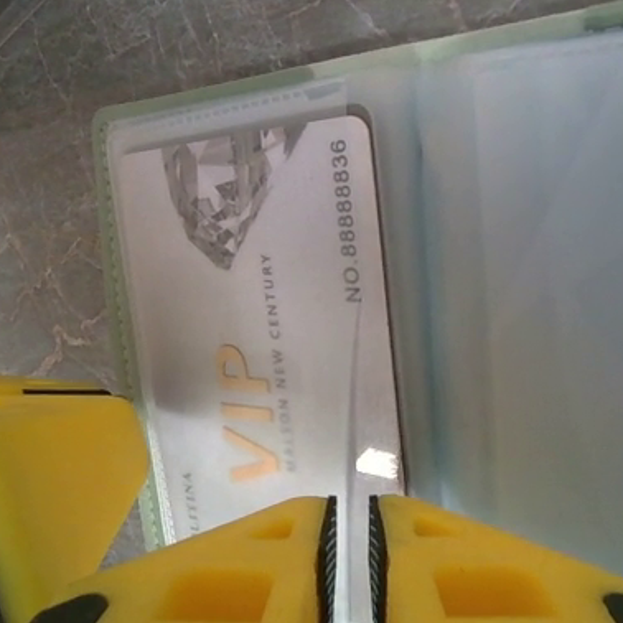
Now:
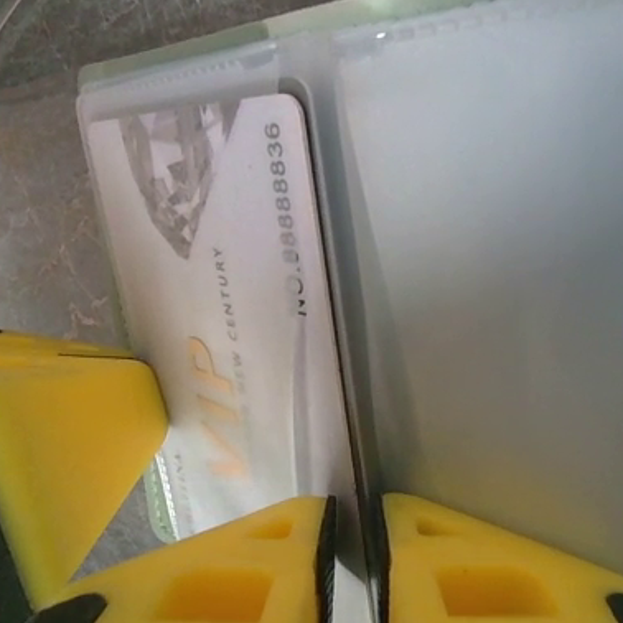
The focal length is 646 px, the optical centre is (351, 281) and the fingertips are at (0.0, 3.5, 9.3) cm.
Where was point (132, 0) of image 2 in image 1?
[144, 35]
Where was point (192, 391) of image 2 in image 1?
[216, 399]
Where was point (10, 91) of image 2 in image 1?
out of view
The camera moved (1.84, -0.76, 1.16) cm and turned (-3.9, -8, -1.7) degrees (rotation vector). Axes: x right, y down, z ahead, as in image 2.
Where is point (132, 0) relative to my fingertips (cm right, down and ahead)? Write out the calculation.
Match in image 1: (144, 35)
Lens distortion: small
With the camera's turn undone = (144, 35) rotated by (3.9, 8, 1.7) degrees = (243, -12)
Disparity in x = 243 - 132 = 111 px
Pixels from centre = 243 - 351 = -108 px
Depth = (focal length * move right - pixels from centre * move ahead) / disparity = (646 * 1.84 - (-108) * 1.16) / 111 = (1188.64 - (-125.28)) / 111 = 1313.92 / 111 = 11.8 cm
Right of the camera = (x - centre x) * depth / focal length = (132 - 351) * 11.8 / 646 = -4.0 cm
Down from the camera = (y - centre y) * depth / focal length = (0 - 281) * 11.8 / 646 = -5.1 cm
From the fingertips = (right, down, depth) - fingertips = (-4.0, -5.1, 11.8) - (0.0, 3.5, 9.3) = (-4.0, -8.6, 2.5) cm
Between the fingers? no
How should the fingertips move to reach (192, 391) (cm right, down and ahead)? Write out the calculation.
Match in image 1: (216, 399)
Lens distortion: small
With the camera's turn undone = (216, 399) rotated by (3.9, 8, 1.7) degrees = (306, 350)
Disparity in x = 306 - 192 = 114 px
Pixels from centre = 306 - 351 = -45 px
Depth = (focal length * move right - pixels from centre * move ahead) / disparity = (646 * 1.84 - (-45) * 1.16) / 114 = (1188.64 - (-52.2)) / 114 = 1240.84 / 114 = 10.9 cm
Right of the camera = (x - centre x) * depth / focal length = (192 - 351) * 10.9 / 646 = -2.7 cm
Down from the camera = (y - centre y) * depth / focal length = (391 - 281) * 10.9 / 646 = 1.9 cm
From the fingertips = (right, down, depth) - fingertips = (-2.7, 1.9, 10.9) - (0.0, 3.5, 9.3) = (-2.7, -1.6, 1.6) cm
Between the fingers? no
